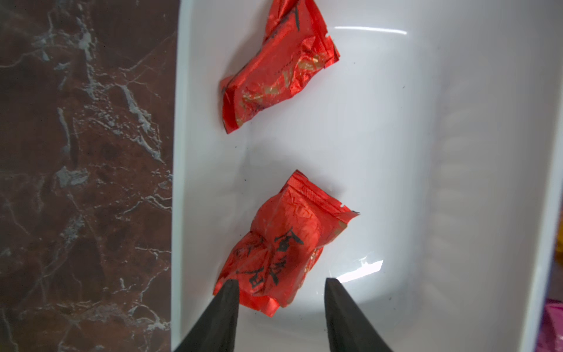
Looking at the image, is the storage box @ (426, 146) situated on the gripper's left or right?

Right

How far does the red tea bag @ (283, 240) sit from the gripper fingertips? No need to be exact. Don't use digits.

Two centimetres

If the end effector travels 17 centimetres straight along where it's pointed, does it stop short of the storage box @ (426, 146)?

No

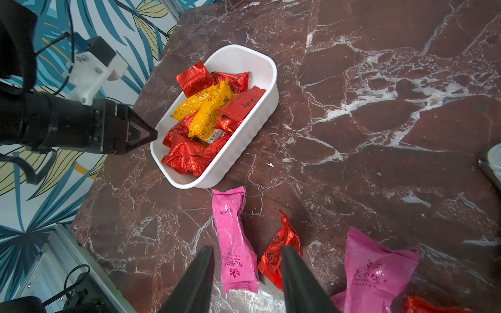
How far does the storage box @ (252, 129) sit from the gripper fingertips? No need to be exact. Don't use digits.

Twenty-two centimetres

